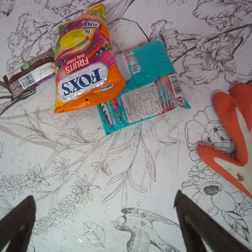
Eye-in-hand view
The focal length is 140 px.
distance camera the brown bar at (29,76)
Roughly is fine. 26 cm
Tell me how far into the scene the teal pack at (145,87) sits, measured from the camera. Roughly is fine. 24 cm
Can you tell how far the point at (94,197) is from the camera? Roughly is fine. 26 cm
